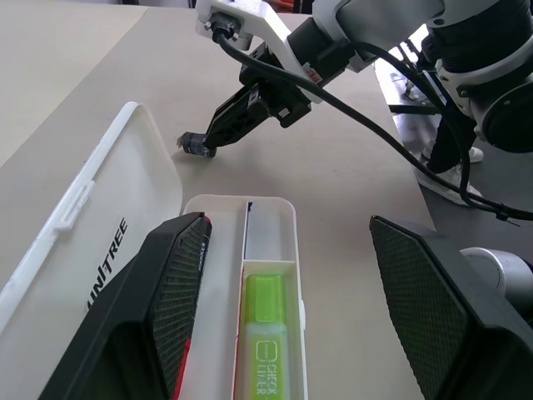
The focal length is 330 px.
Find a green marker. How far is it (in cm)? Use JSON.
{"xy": [265, 312], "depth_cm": 20.0}
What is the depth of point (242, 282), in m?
0.220
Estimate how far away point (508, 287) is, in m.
0.332
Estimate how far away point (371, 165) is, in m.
0.338
